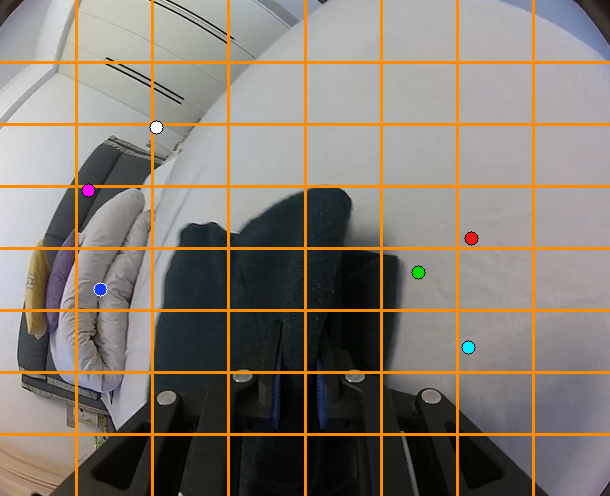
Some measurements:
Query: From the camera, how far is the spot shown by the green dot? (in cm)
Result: 12.4 centimetres.
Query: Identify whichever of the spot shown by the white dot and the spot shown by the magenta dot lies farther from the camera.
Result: The spot shown by the white dot.
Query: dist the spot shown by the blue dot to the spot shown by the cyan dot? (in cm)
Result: 105.2 centimetres.
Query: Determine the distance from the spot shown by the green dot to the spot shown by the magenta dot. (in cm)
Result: 200.5 centimetres.
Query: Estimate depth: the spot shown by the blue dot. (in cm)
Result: 71.2 centimetres.
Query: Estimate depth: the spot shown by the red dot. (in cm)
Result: 10.9 centimetres.
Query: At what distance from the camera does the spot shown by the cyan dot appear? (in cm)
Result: 9.1 centimetres.
